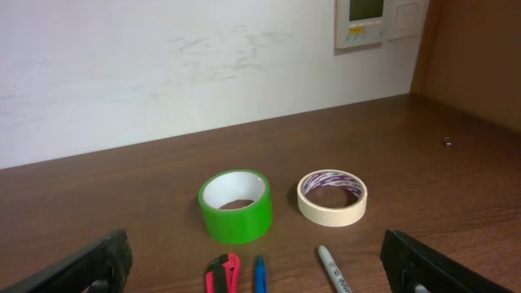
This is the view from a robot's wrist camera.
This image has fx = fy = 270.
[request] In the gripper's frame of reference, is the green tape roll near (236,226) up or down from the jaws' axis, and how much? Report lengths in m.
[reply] 0.141 m down
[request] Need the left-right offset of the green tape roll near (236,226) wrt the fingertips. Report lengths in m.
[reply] 0.026 m to the left
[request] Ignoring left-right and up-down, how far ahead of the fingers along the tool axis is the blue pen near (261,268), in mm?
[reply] About 125 mm
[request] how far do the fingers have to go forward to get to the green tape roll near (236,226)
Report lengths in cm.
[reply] About 16.7 cm
